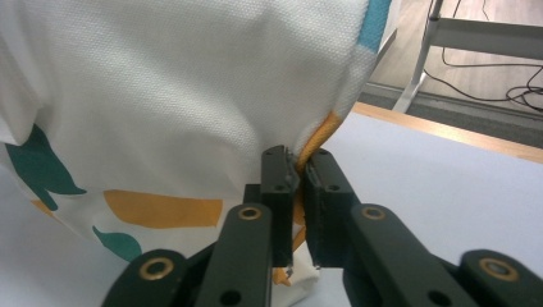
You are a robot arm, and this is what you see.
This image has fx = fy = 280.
excess range of the surface at (492,87) relative to the surface at (281,85): 1.521m.
the tote bag at pixel (159,96) or the surface at (355,205) farther away: The tote bag at pixel (159,96).
which farther the surface at (329,284) vs the surface at (299,62): The surface at (329,284).
the surface at (393,278) distance to camera: 0.053m.
